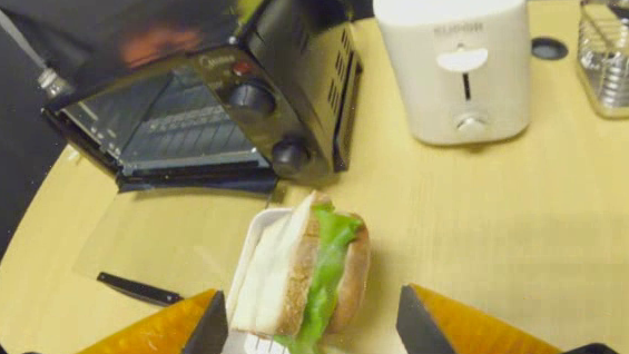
From where the camera stands, is pixel (169,257) or pixel (413,25) closer?

pixel (413,25)

Which one is more distant from the lens: pixel (241,27) or pixel (69,228)?

pixel (69,228)

Roughly how far is pixel (167,303) from pixel (169,257) in the actual scene? A rough figure will do.

about 9 cm

Distance of pixel (13,213) relative to pixel (413,25)? A rough figure will do.

about 142 cm

how far away is pixel (23,99) from the camera in this shot
A rough figure will do.

about 78 cm

Does pixel (167,303) lie beyond 15 cm of the camera? (Y/N)

Y

Estimate the camera's range to pixel (13,213). A rough figure will do.

about 97 cm

Give me the direct distance from pixel (241,27) to pixel (69,228). A rough figure will do.

about 53 cm

